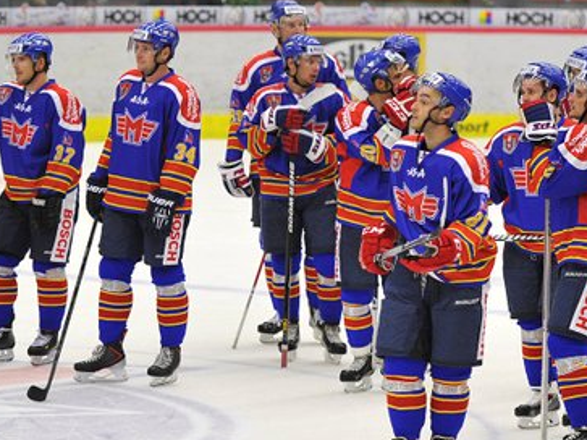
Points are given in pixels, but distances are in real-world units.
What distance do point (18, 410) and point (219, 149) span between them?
18696mm

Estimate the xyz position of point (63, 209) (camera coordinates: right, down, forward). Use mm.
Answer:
(-1018, -47, 16558)

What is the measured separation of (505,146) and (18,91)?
10.1ft

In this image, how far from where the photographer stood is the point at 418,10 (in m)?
35.8

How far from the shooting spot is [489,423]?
14.6 metres

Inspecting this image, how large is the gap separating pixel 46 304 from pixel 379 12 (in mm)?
19280

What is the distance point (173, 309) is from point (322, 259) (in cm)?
116

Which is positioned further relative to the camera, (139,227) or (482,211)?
(139,227)

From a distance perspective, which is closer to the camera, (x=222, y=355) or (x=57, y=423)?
(x=57, y=423)

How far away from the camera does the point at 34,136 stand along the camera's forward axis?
1655 centimetres

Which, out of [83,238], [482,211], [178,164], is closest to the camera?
[482,211]

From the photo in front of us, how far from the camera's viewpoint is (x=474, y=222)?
1217 centimetres

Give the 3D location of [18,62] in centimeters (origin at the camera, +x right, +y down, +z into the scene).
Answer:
(-122, -70, 1655)

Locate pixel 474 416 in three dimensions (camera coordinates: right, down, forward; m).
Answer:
(0.72, 0.78, 14.82)

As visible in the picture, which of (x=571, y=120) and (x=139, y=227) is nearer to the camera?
(x=571, y=120)

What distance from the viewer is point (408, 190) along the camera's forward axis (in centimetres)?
1235

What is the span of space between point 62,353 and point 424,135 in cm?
516

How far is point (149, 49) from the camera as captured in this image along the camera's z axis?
16.0 metres

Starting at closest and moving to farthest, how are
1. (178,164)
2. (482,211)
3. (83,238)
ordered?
1. (482,211)
2. (178,164)
3. (83,238)

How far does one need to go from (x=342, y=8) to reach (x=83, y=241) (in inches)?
482

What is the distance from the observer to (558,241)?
43.7ft

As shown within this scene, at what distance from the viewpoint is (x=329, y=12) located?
3570 cm

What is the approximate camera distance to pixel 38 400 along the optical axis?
15.1 metres
